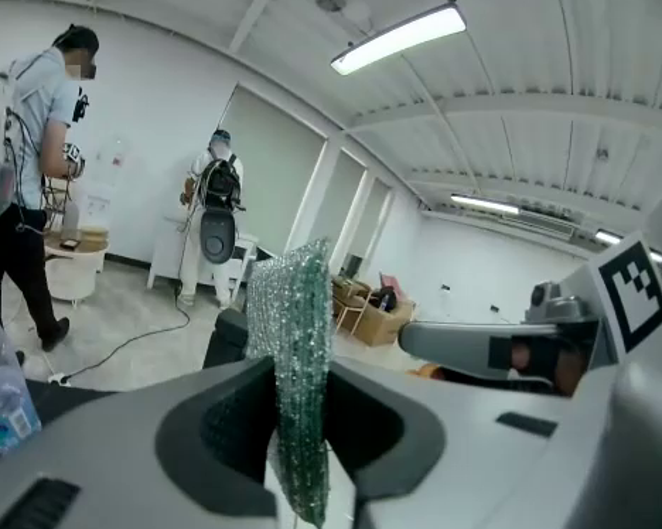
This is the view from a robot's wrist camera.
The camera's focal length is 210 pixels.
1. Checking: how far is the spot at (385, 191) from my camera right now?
It's 165.4 in away.
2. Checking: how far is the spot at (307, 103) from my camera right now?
It's 98.1 in away.
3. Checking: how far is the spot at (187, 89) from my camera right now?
It's 59.9 in away.
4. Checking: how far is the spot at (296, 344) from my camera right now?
It's 3.6 in away.
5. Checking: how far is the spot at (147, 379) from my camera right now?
It's 33.5 in away.
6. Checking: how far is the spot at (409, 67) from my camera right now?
It's 52.7 in away.
